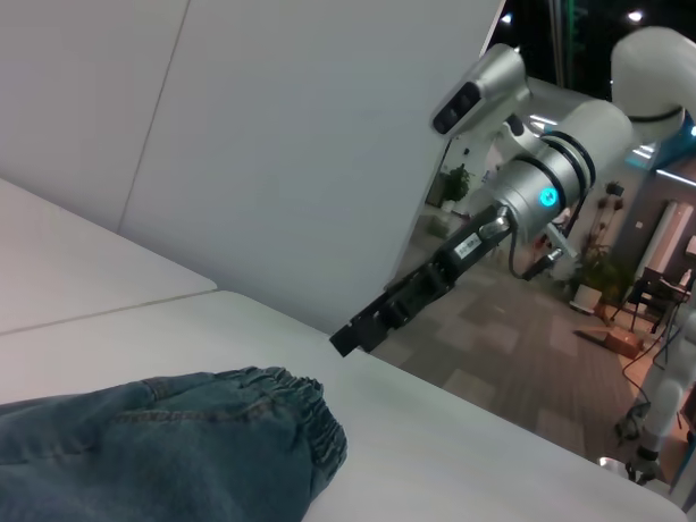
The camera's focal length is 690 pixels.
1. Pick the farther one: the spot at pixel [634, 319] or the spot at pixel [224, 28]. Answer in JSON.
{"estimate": "spot at pixel [634, 319]"}
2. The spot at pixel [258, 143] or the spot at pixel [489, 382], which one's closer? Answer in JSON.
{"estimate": "spot at pixel [258, 143]"}
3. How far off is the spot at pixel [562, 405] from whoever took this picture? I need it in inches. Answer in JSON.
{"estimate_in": 124.1}
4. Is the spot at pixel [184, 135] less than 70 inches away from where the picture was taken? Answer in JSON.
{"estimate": true}
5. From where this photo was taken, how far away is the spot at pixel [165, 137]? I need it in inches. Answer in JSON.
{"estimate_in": 35.2}
